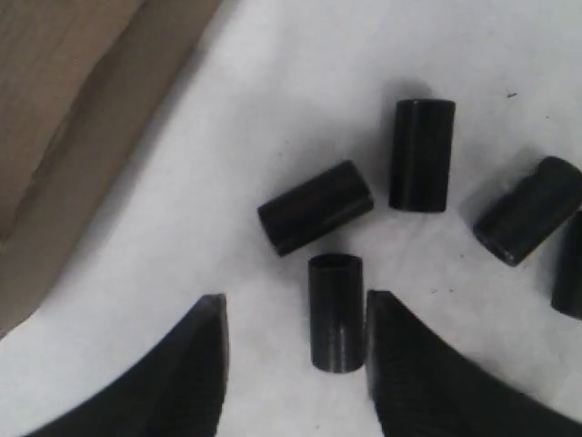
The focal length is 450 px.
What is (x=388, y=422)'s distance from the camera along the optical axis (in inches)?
3.88

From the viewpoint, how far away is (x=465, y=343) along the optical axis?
6.54 inches

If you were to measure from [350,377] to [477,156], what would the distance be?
0.092 meters

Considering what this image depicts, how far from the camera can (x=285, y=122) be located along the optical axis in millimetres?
155

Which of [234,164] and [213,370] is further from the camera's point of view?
[234,164]

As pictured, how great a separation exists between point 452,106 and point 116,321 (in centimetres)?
13.6

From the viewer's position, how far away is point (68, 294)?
0.522 feet

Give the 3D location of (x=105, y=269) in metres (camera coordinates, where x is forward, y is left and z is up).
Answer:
(0.158, 0.065, -0.024)

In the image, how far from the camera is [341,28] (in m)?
0.152

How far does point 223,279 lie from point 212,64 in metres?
0.075

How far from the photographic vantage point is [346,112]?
0.155 m

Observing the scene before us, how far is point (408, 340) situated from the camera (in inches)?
3.50

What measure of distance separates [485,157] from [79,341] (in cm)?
15.7

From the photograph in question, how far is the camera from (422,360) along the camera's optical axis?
0.267ft

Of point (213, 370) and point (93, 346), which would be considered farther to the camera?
point (93, 346)

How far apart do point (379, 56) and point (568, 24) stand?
0.065 meters

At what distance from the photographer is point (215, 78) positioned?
6.00 inches

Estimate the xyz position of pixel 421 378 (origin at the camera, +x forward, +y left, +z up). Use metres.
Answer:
(0.077, -0.022, -0.030)

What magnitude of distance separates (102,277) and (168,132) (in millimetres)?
56

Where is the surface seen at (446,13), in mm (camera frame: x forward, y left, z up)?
(152, -52, 63)
